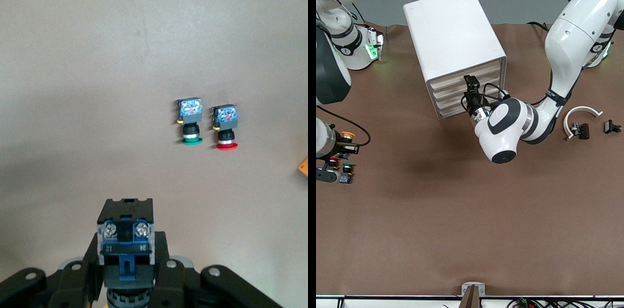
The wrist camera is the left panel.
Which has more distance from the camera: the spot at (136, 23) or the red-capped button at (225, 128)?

The red-capped button at (225, 128) is the farther one.

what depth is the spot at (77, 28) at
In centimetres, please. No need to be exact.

36 centimetres or so.

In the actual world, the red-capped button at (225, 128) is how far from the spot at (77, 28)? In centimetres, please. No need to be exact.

Somewhere around 29 centimetres.

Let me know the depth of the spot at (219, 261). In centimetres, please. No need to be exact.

Depth: 57 centimetres.

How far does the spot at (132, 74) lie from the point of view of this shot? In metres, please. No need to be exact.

About 0.40 metres.

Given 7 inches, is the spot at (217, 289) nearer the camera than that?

Yes.

